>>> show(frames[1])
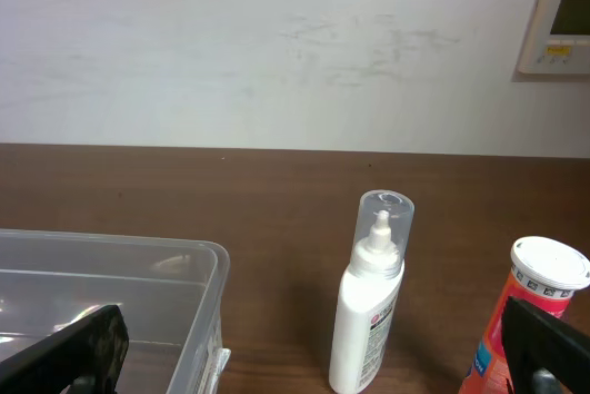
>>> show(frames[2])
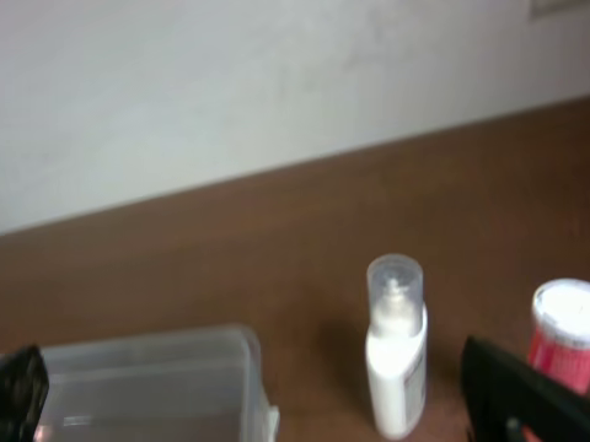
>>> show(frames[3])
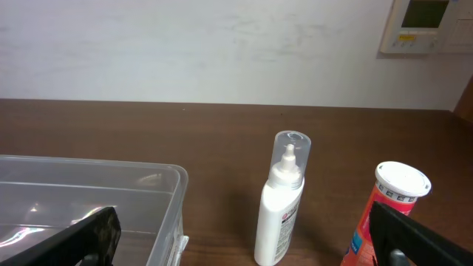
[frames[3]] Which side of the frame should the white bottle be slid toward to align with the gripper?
left

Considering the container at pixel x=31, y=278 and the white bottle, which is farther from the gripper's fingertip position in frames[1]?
the container

